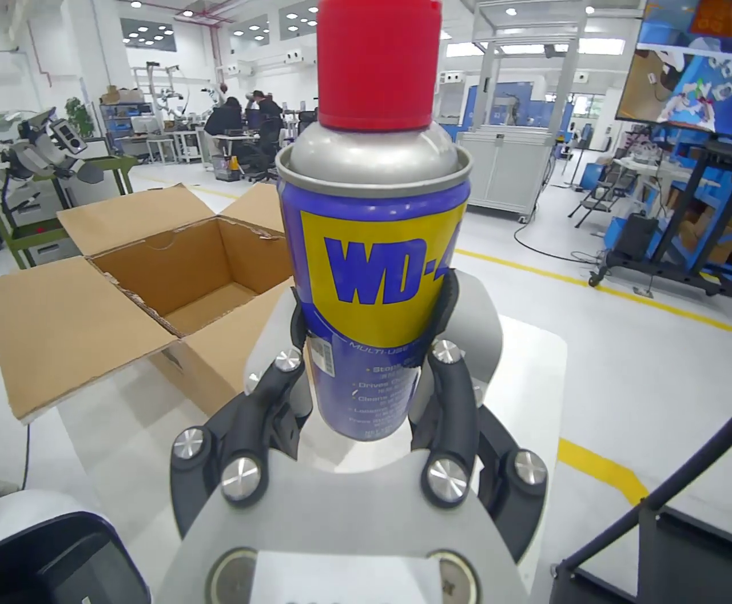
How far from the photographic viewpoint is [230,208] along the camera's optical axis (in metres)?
0.550

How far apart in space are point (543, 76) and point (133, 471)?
188.38 inches

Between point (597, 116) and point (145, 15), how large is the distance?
28.886 feet

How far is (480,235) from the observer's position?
2.651m

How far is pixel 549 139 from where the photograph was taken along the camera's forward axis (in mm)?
2614

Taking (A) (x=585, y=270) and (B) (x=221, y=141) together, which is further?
(B) (x=221, y=141)

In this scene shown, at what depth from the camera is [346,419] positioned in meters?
0.133

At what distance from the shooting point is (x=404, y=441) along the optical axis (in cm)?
33.1

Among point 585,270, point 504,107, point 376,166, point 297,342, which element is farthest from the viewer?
point 504,107

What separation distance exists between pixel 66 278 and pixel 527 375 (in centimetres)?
65.7

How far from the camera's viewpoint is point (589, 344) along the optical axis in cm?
137.0

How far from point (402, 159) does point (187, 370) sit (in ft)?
1.056

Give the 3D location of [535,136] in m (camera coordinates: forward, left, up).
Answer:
(2.654, -1.856, 1.592)

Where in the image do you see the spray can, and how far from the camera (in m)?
[374, 229], 0.071 m

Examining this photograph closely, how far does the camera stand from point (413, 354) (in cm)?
11.0

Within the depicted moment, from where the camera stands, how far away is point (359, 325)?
9.5cm

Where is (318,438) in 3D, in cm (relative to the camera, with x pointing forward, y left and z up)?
(33.6, 4.6, -18.2)

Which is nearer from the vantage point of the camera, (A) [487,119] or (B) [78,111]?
(A) [487,119]
